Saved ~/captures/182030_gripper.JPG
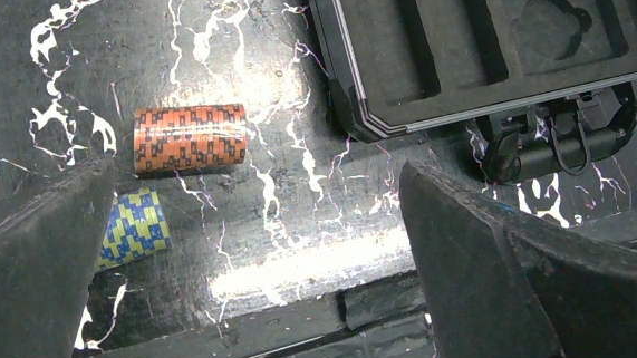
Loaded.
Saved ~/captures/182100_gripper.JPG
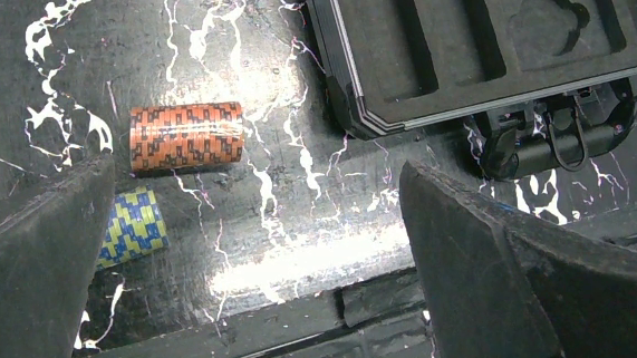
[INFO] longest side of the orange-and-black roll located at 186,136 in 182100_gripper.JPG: 2.7 in
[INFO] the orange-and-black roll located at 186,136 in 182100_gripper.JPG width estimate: 1.6 in
